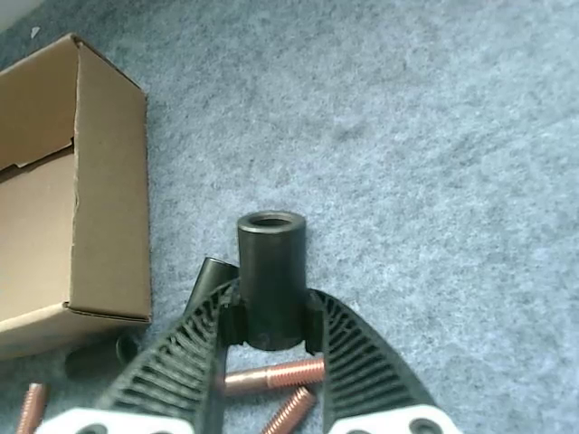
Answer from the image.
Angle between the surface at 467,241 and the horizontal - 0 degrees
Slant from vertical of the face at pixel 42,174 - 89 degrees
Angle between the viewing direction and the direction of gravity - 30 degrees
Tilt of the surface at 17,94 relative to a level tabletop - 72 degrees
